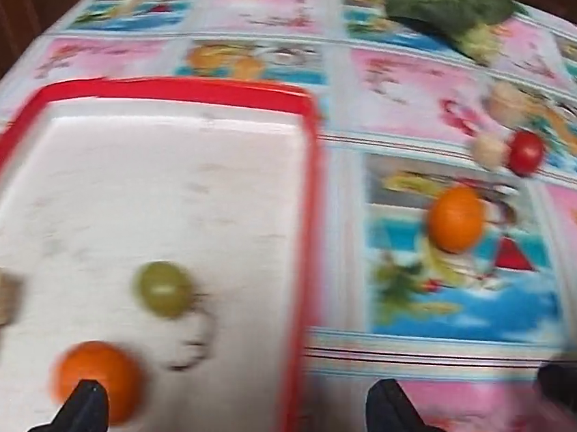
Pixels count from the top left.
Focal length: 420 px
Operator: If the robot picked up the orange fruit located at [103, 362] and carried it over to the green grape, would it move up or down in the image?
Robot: up
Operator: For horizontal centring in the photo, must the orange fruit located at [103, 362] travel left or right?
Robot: right
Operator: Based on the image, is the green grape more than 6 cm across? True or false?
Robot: False.
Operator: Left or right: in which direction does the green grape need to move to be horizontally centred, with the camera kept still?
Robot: right
